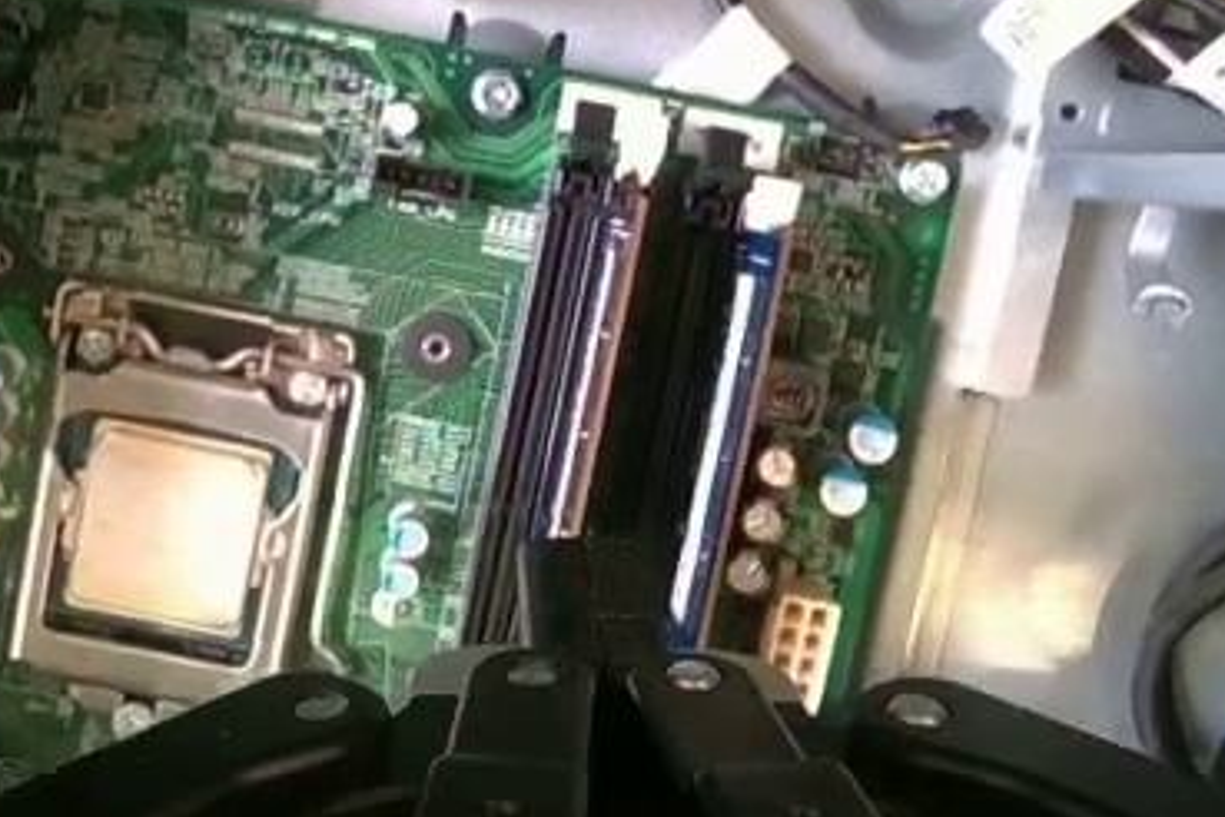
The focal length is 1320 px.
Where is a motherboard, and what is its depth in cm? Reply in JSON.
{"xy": [11, 357], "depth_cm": 21.8}
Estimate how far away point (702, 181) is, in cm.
20.4
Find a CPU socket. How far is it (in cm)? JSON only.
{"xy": [204, 423], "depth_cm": 21.6}
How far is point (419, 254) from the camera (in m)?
0.219
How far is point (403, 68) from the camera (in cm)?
21.7
